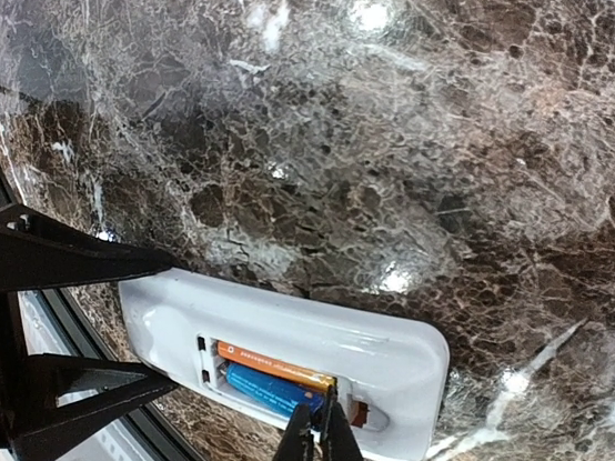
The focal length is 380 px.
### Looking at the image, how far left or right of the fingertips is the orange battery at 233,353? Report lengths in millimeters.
left: 27 mm

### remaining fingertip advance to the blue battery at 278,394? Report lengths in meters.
0.013 m

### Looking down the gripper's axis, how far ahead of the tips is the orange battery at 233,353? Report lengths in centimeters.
2.4 cm

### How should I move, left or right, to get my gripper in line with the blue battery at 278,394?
left

